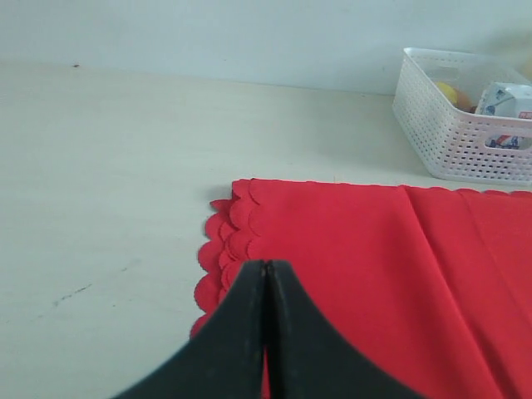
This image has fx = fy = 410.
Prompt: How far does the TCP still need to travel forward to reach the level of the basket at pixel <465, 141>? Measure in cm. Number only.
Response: 34.4

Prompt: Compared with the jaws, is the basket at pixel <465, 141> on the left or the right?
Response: right

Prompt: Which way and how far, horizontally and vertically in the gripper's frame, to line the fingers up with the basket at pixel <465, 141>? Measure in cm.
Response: right: 22.3 / down: 4.8

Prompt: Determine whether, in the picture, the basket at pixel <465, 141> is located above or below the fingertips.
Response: above

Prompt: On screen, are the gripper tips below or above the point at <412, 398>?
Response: above

